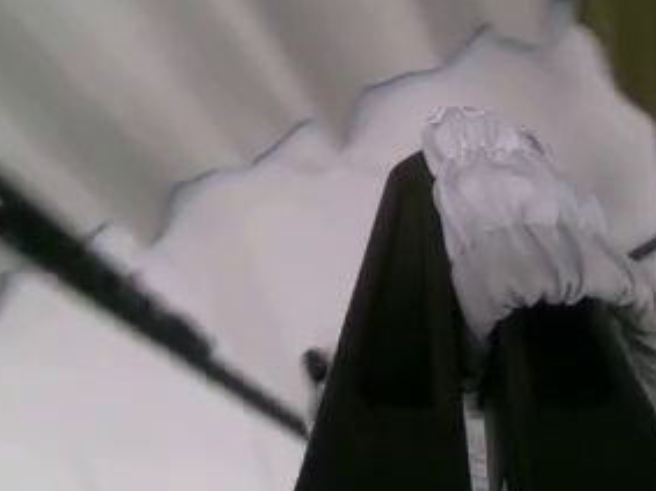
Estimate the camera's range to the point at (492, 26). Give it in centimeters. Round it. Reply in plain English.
The camera is separated from the point at (492, 26) by 141 centimeters.
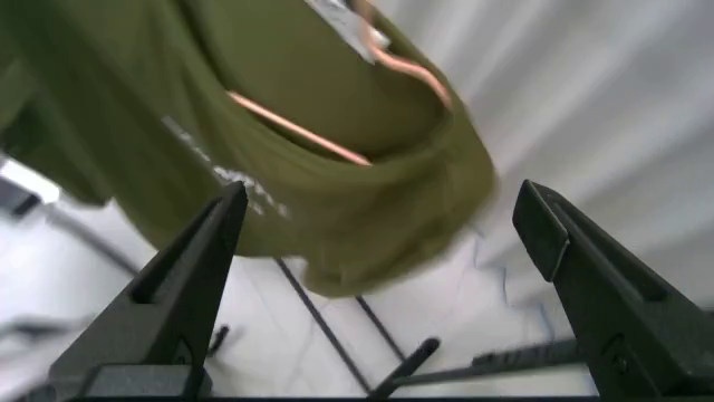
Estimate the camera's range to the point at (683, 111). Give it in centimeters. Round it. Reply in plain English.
The camera is separated from the point at (683, 111) by 76 centimeters.
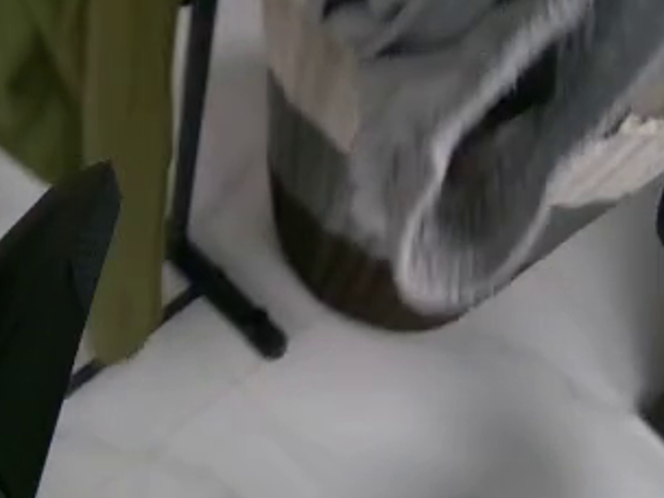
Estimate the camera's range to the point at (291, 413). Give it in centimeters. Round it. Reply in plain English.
The camera is separated from the point at (291, 413) by 91 centimeters.
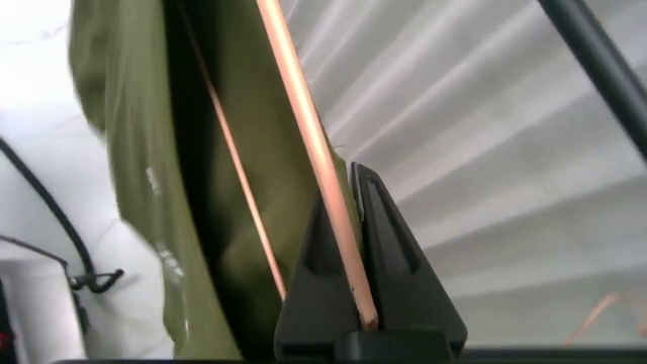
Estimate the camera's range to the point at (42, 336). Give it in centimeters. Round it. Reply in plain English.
The camera is separated from the point at (42, 336) by 66 centimeters.
